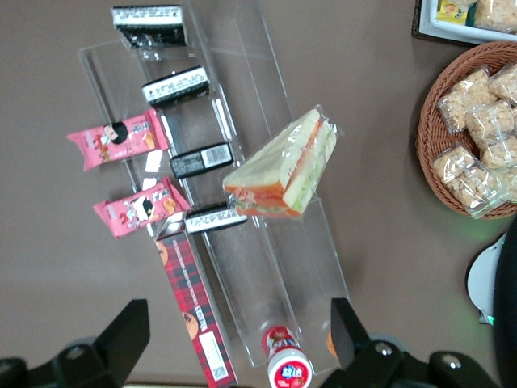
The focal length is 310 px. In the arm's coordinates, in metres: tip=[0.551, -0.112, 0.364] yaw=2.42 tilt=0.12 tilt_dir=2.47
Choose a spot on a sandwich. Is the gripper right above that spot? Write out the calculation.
Sandwich: pixel (275, 183)
Going straight down, the gripper lands at: (233, 215)
Offset right in the image: about 0.036 m
Offset up in the image: about 0.047 m
Image right, in the arm's axes = (cos(yaw), sin(yaw)) = (cos(2.42), sin(2.42)) = (-0.751, 0.661)
Image up, in the arm's axes = (-sin(yaw), cos(yaw)) = (-0.661, -0.751)
Move = offset right * image right + offset up * image up = 0.036 * (-0.751, 0.661) + 0.047 * (-0.661, -0.751) = (-0.058, -0.012) m
New position = tip + move = (0.551, -0.112) + (-0.058, -0.012) = (0.493, -0.124) m
Length of the move = sqrt((-0.058)^2 + (-0.012)^2) = 0.059 m
Lined up (within 0.02 m)? 0.059 >= 0.02, so no
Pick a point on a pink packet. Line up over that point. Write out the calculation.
Pink packet: pixel (137, 135)
Going straight down, the gripper lands at: (233, 215)
Offset right in the image: about -0.126 m
Offset up in the image: about 0.104 m
Image right, in the arm's axes = (cos(yaw), sin(yaw)) = (cos(2.42), sin(2.42)) = (-0.751, 0.661)
Image up, in the arm's axes = (-sin(yaw), cos(yaw)) = (-0.661, -0.751)
Move = offset right * image right + offset up * image up = -0.126 * (-0.751, 0.661) + 0.104 * (-0.661, -0.751) = (0.026, -0.161) m
New position = tip + move = (0.551, -0.112) + (0.026, -0.161) = (0.577, -0.273) m
Length of the move = sqrt(0.026^2 + (-0.161)^2) = 0.163 m
Lined up already (within 0.02 m)? 0.163 >= 0.02, so no
